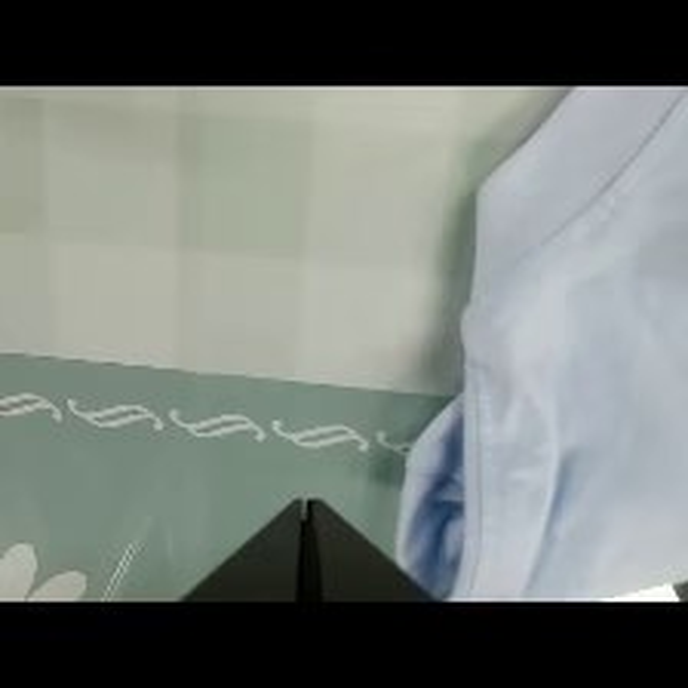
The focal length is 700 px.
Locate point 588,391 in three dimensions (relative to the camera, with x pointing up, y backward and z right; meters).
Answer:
(-0.003, -0.241, 0.099)

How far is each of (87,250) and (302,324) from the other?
0.246ft

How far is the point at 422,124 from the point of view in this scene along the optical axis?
211 mm

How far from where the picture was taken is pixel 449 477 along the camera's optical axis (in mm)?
253

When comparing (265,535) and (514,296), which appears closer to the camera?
(265,535)

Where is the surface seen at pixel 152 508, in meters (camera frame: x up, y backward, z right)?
(-0.048, -0.269, -0.056)

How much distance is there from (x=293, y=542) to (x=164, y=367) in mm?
105

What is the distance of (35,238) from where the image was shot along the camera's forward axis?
231mm

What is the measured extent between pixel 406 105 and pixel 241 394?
10.9cm

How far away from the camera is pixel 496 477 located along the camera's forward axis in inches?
9.89

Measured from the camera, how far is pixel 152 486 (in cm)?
26.6

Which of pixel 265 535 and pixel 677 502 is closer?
pixel 265 535

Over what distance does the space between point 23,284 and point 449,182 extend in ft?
0.47

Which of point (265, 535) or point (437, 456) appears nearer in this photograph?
point (265, 535)

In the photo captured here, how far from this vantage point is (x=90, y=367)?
24.8 centimetres

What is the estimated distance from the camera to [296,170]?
21.8cm

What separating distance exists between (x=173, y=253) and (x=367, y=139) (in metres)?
0.07

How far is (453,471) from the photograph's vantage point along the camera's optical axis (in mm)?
252

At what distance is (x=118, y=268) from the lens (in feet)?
0.77

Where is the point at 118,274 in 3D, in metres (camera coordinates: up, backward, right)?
(0.036, -0.235, -0.060)

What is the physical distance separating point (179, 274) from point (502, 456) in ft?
0.42
